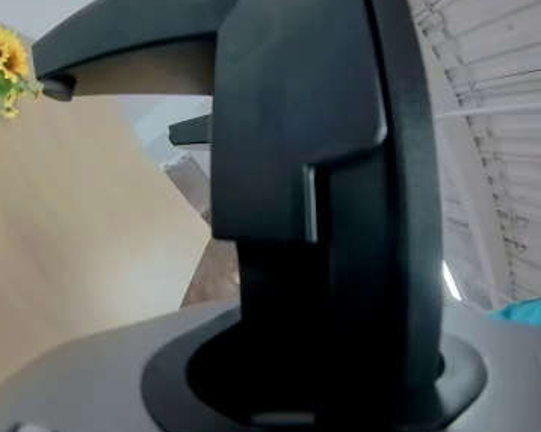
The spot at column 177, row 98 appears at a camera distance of 46.5 in.
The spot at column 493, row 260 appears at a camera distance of 76.3 in.
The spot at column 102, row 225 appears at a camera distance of 18.9 in.
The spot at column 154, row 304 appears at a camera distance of 19.1 in.
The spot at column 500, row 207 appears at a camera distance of 65.1 in.
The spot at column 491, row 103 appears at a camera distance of 43.2 in.
